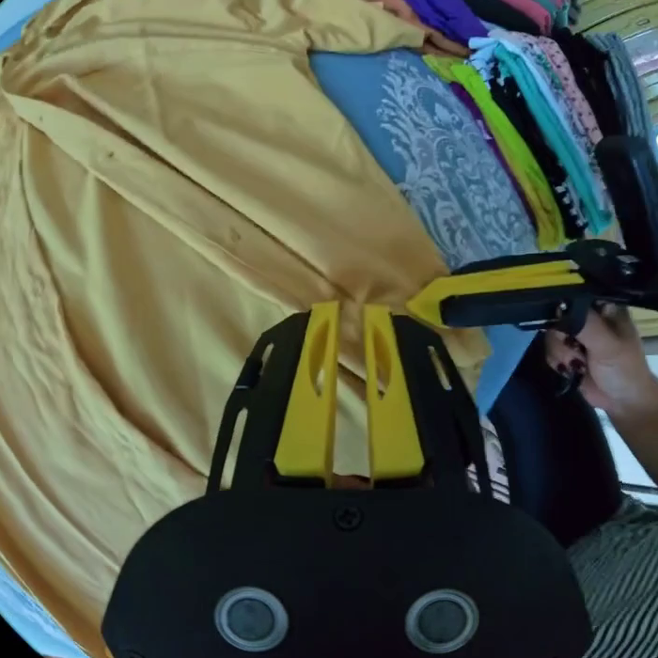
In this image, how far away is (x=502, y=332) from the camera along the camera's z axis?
31.5 cm

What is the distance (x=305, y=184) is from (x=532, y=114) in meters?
0.47

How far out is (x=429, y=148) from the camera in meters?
0.29

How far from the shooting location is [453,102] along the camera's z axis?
1.100ft

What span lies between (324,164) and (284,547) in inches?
10.02

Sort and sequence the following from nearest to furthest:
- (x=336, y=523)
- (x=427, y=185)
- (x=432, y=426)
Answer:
(x=336, y=523) → (x=432, y=426) → (x=427, y=185)

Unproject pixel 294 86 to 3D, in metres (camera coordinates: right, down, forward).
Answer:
(-0.039, -0.242, 0.197)

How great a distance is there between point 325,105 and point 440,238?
0.19m

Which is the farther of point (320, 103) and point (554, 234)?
point (554, 234)

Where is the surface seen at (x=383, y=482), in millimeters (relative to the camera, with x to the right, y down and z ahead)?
(14, 40, 62)

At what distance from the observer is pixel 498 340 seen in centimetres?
31.3

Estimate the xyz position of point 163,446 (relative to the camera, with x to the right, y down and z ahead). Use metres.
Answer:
(-0.123, 0.086, 0.164)

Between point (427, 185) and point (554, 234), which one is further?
point (554, 234)

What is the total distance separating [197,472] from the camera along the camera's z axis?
172 millimetres

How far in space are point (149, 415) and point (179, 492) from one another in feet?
0.21

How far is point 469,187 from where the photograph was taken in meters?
0.32

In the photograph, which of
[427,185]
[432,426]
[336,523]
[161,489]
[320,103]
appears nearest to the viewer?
[336,523]

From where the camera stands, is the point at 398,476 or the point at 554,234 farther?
the point at 554,234

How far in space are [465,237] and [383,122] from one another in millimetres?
182

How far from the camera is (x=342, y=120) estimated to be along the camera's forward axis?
21.3cm

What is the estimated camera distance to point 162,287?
0.18m

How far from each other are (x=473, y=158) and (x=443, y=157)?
3.43 inches

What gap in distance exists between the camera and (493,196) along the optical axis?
1.119 feet
